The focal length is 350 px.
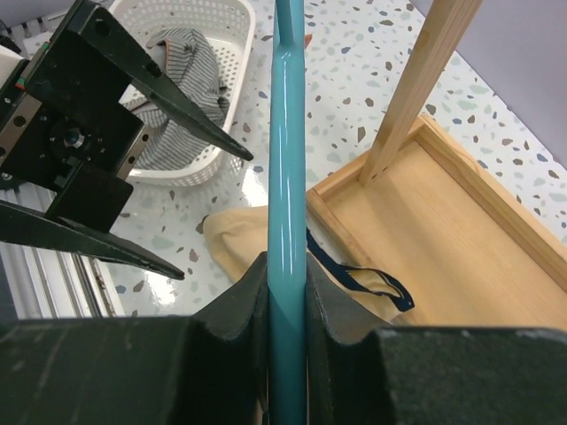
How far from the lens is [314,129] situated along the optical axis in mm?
583

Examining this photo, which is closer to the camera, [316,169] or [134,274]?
[134,274]

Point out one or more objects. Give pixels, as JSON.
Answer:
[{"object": "teal wavy hanger", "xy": [284, 133]}]

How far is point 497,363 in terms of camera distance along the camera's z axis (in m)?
0.031

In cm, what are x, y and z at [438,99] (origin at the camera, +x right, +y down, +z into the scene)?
(25.9, -20.8, 60.7)

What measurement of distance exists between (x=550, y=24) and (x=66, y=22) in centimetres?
59.9

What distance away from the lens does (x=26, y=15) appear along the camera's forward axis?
684 mm

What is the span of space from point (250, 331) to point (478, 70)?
0.717 m

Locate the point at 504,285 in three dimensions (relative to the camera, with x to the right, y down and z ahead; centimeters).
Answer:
(30.4, 9.6, 49.0)

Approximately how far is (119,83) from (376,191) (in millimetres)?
404

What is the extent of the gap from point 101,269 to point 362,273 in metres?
0.368

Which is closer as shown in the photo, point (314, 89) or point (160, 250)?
point (160, 250)

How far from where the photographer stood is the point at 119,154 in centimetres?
25.0

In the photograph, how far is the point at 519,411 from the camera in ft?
0.095

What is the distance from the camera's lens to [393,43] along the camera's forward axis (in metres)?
0.651

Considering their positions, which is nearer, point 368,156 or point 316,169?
point 368,156

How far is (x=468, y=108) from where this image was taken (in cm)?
60.2

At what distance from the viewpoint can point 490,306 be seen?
480 mm
